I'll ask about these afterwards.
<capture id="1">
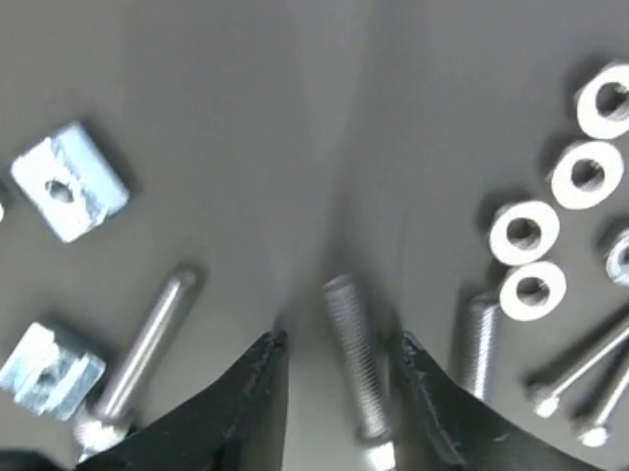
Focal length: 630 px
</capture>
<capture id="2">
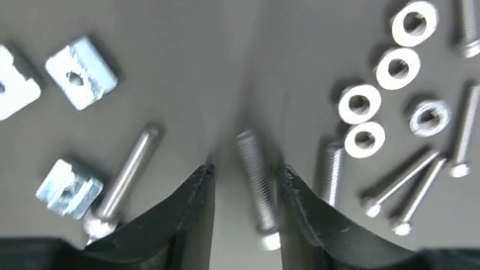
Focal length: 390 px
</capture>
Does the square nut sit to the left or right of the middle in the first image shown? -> Left.
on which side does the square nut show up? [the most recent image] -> Left.
